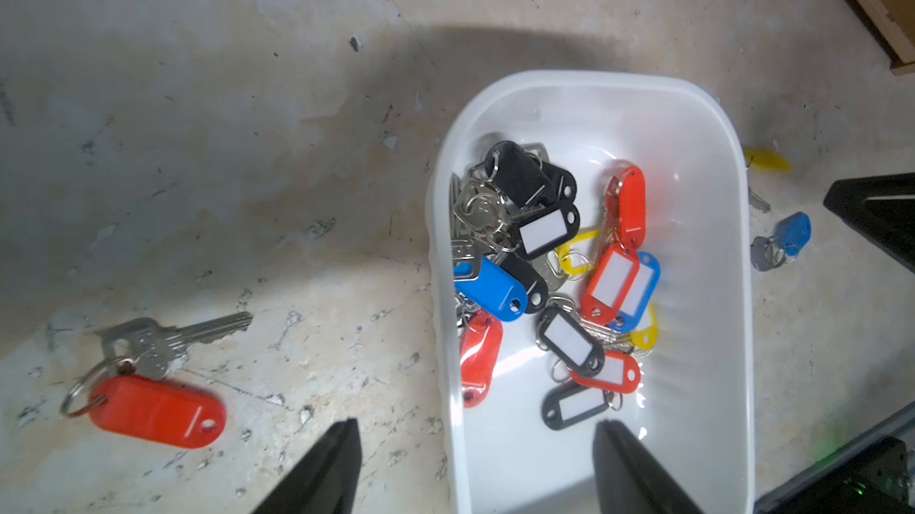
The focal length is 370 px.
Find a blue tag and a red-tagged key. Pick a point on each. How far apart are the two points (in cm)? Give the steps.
Blue tag: pixel (495, 290), depth ≈ 19.2 cm
Red-tagged key: pixel (150, 410), depth ≈ 15.0 cm
Offset in the image plane ≈ 14.8 cm
Depth offset = 19.2 − 15.0 = 4.2 cm
Straight-line distance = √(offset in the image plane² + depth offset²) = √(14.8² + 4.2²) = 15.4 cm
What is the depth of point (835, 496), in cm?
30.9
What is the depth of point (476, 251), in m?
0.19
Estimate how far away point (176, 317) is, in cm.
15.5
